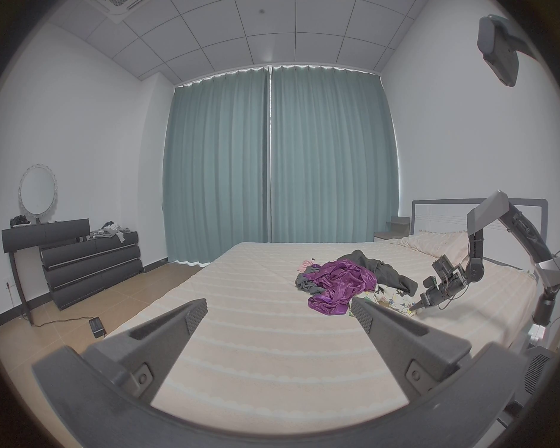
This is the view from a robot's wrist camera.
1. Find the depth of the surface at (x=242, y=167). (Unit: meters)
1.798 meters
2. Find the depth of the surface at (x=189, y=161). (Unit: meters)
1.831 meters
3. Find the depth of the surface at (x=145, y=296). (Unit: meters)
1.080 meters
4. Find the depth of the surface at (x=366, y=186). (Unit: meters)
1.746 meters
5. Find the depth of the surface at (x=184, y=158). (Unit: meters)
1.830 meters
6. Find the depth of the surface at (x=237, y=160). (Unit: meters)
1.793 meters
